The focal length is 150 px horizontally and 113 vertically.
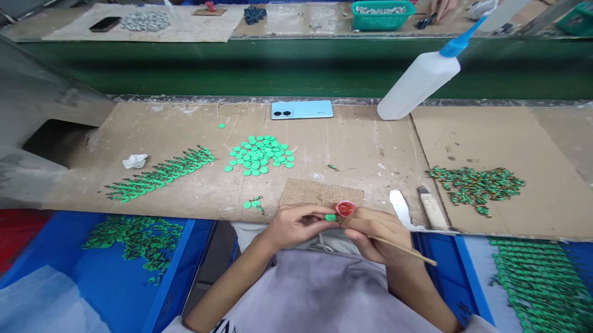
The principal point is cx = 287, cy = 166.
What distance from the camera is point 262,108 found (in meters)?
0.41

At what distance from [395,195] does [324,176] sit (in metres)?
0.15

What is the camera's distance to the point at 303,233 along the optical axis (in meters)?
0.22

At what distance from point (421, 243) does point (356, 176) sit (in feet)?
1.40

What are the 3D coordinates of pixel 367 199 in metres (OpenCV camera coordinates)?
(0.162, 0.089, 0.300)

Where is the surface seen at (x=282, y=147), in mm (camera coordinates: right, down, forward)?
(-14, -61, 353)

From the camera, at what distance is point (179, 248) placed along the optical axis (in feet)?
1.23

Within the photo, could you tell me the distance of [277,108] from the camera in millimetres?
394

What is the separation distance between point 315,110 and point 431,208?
37.8 centimetres

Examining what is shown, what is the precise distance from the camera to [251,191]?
1.040ft

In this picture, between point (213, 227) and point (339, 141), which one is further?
point (213, 227)

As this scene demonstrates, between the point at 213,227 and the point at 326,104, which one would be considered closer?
the point at 326,104

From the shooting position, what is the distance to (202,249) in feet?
1.52

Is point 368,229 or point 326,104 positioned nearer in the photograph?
point 368,229

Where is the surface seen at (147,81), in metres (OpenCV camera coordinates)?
(-0.431, -0.344, 0.449)

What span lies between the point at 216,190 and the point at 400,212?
1.254ft

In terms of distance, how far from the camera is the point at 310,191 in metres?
0.31

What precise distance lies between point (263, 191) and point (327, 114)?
30.3 cm

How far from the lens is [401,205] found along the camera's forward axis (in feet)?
0.97

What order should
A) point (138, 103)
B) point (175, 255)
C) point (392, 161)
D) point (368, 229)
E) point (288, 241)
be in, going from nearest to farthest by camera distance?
point (368, 229)
point (288, 241)
point (392, 161)
point (175, 255)
point (138, 103)

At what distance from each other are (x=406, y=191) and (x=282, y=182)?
0.854ft

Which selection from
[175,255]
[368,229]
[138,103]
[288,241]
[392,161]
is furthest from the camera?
[138,103]

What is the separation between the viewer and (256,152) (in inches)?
13.73
